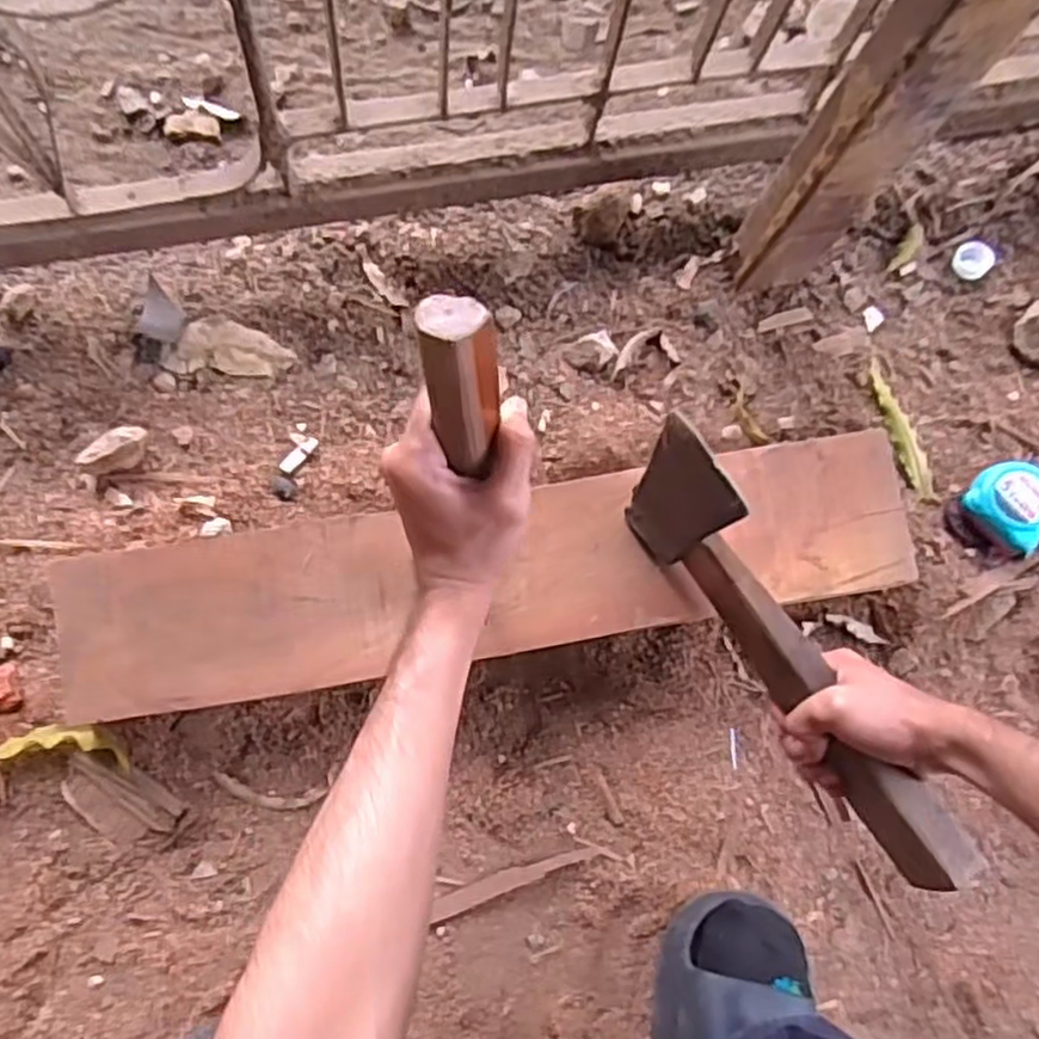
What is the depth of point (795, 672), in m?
0.519
